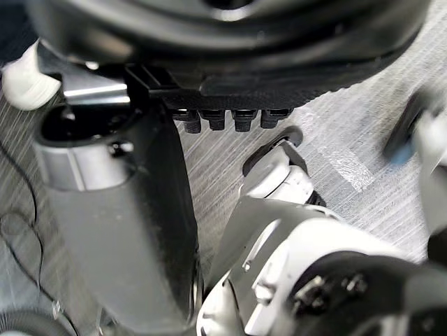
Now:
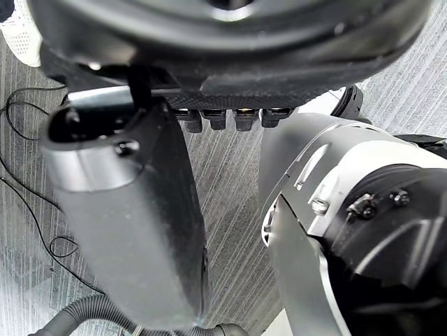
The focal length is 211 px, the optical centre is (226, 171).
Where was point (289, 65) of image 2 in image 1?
on the gripper
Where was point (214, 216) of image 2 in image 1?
hidden
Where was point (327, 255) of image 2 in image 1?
out of view
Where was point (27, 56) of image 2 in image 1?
hidden
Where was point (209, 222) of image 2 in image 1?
hidden
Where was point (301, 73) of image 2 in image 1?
on the gripper
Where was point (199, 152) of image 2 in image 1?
hidden
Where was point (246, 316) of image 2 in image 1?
out of view
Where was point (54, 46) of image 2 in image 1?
on the gripper
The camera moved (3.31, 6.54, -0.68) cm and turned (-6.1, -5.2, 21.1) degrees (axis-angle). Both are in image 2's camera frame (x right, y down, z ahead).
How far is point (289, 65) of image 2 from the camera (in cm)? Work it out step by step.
In image 1: it moves with the camera, so can't triangulate
Depth by eye: about 4.7 cm
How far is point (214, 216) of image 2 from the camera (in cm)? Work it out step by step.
In image 1: hidden, so can't triangulate
Depth by eye: about 74.9 cm
